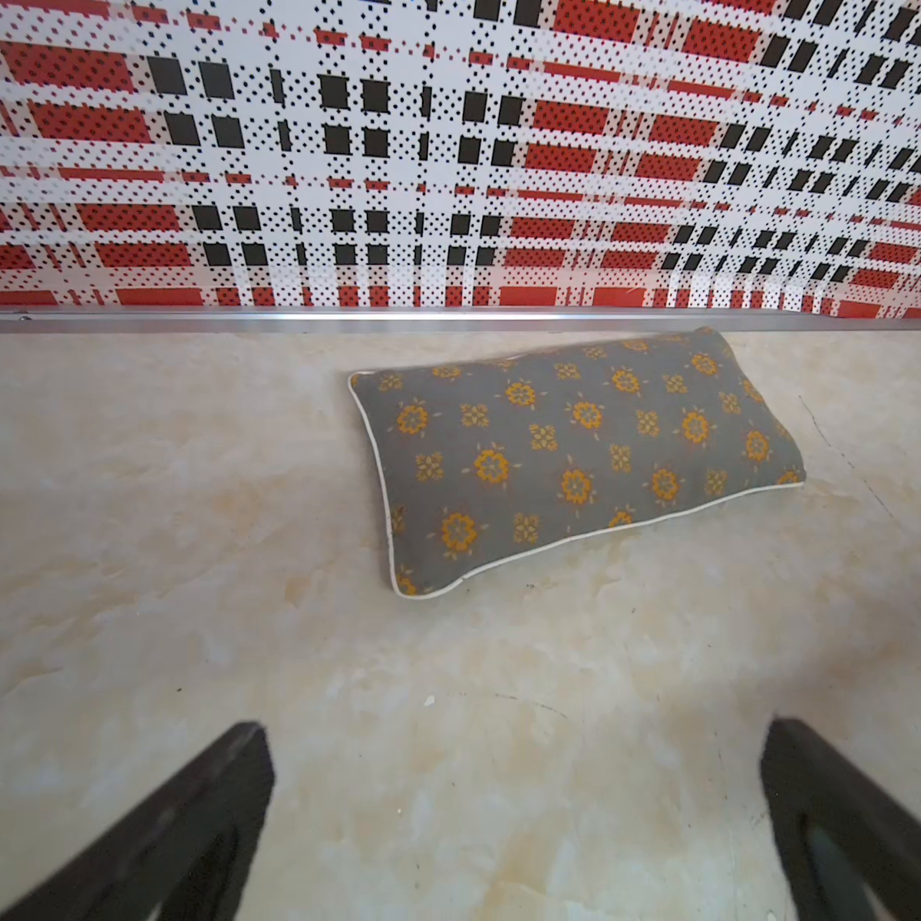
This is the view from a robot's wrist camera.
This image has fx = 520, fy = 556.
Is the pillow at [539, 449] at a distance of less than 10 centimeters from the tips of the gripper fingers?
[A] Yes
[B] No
B
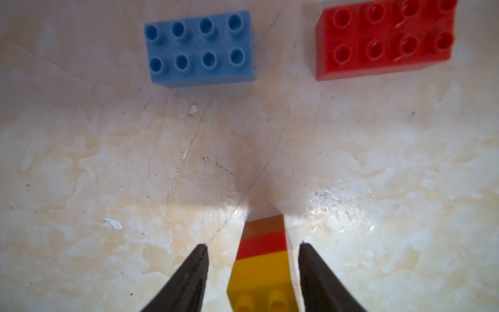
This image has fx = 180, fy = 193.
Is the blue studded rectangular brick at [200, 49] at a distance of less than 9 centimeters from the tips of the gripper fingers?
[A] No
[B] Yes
A
